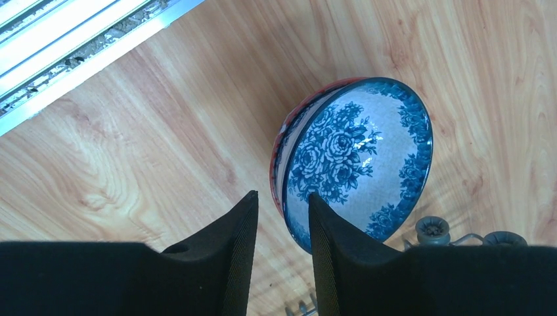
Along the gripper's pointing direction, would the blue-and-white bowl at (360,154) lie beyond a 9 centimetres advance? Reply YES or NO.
NO.
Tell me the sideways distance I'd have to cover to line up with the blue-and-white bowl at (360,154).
For the blue-and-white bowl at (360,154): 4.9 centimetres to the right.
